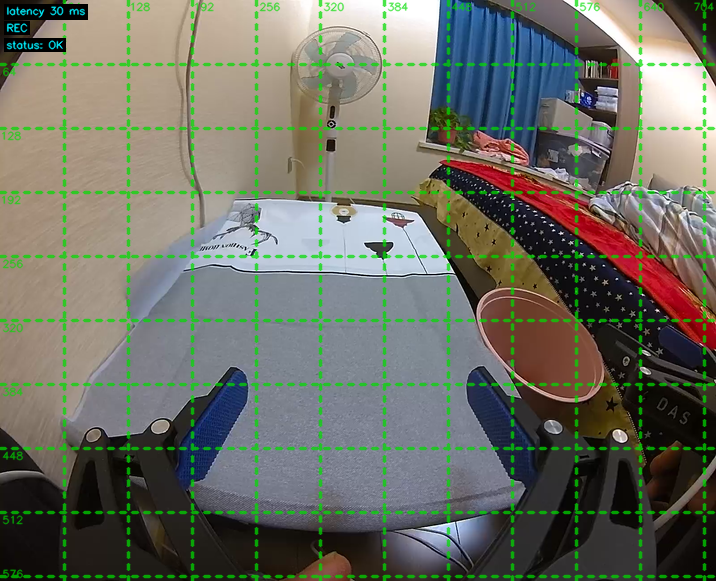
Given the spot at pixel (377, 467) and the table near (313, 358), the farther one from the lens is the table near (313, 358).
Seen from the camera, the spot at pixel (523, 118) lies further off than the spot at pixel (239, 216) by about 124.9 centimeters.
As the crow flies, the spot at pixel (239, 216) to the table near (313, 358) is 47.9 centimeters.
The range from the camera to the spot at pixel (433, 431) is 22.1 centimeters.
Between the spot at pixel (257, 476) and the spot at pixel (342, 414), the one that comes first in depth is the spot at pixel (257, 476).
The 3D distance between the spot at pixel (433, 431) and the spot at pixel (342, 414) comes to 8.5 centimeters.
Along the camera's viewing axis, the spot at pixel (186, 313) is 32.1 centimeters out.
